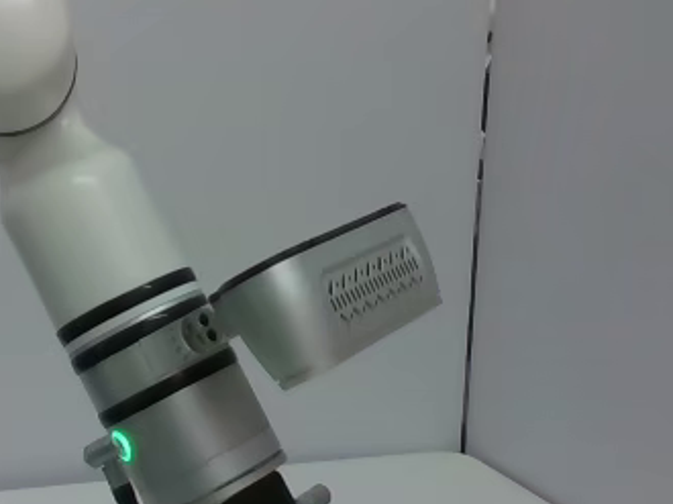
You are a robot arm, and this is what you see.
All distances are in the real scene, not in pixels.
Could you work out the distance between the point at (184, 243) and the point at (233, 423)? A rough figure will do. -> about 20 in
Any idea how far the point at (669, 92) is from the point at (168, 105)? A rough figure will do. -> about 14 in
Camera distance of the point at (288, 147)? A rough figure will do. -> about 38 in
